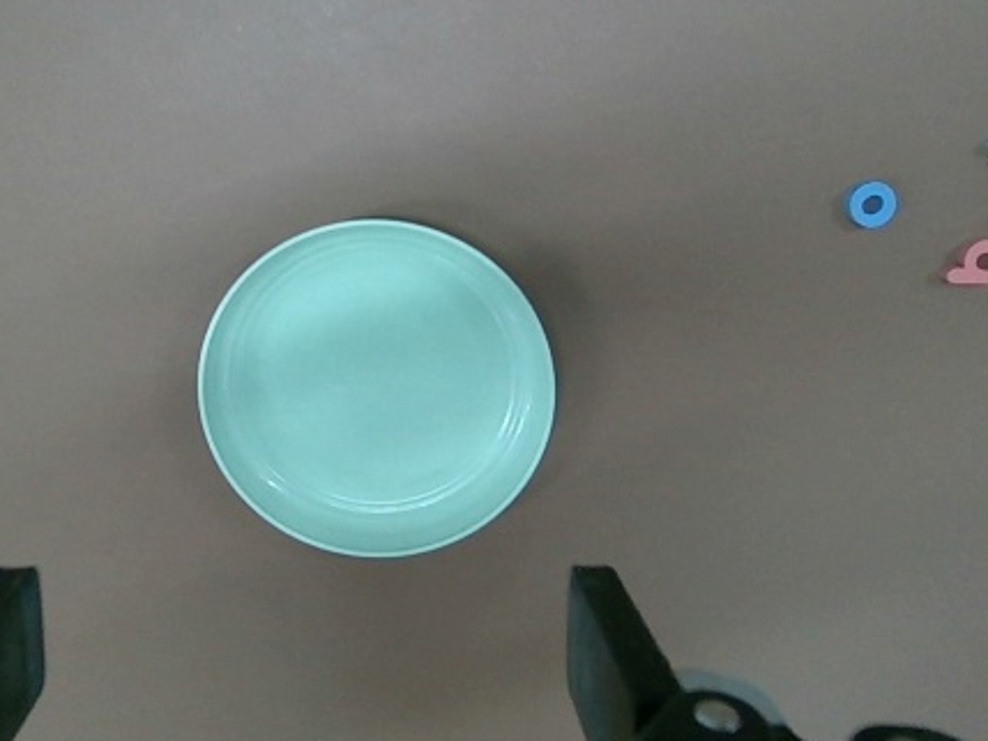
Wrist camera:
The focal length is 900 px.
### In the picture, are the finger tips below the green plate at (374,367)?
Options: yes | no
yes

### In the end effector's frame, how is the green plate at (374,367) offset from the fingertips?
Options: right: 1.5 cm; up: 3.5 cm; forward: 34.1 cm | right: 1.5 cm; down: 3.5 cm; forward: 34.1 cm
right: 1.5 cm; down: 3.5 cm; forward: 34.1 cm

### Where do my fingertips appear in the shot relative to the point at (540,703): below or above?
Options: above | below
above

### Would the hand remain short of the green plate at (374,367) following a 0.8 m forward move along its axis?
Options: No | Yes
No

